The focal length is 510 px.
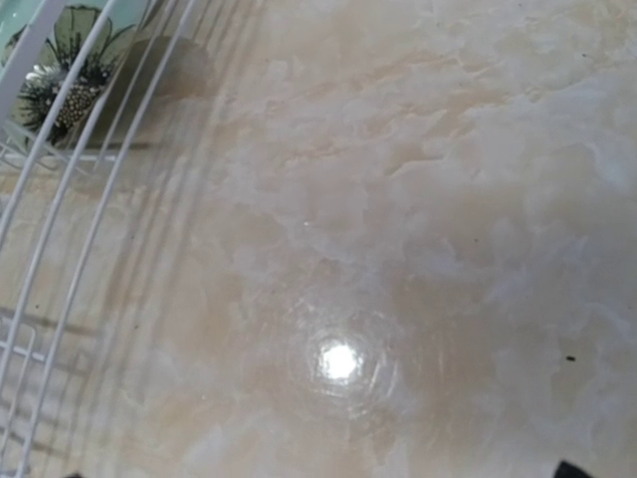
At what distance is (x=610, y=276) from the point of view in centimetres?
19.2

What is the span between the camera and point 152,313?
0.808 feet

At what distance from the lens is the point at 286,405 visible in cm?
21.1

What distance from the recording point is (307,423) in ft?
0.68

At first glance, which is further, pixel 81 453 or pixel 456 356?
pixel 81 453

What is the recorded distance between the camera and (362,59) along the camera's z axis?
0.27m

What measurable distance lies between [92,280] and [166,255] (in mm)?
49

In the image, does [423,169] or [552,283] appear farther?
[423,169]

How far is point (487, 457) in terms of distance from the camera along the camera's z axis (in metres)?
0.18

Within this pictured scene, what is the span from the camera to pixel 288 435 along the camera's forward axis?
0.21 m

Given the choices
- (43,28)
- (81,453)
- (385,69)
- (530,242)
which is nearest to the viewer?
(43,28)

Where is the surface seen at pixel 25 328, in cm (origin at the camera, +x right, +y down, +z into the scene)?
(-16.6, 5.1, 26.7)

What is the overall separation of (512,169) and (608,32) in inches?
4.01

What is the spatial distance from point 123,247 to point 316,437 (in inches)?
5.72

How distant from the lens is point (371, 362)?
20.8cm

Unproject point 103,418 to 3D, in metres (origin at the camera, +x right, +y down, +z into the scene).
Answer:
(-0.104, 0.089, 0.232)

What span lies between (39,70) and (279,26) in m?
0.14

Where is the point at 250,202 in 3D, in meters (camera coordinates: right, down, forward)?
(-0.032, -0.019, 0.254)

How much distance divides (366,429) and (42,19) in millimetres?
210

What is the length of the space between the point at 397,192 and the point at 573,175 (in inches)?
3.19

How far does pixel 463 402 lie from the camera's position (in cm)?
19.2

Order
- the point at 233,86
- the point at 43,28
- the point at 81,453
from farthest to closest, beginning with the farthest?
1. the point at 233,86
2. the point at 81,453
3. the point at 43,28

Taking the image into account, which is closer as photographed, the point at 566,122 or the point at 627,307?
the point at 627,307
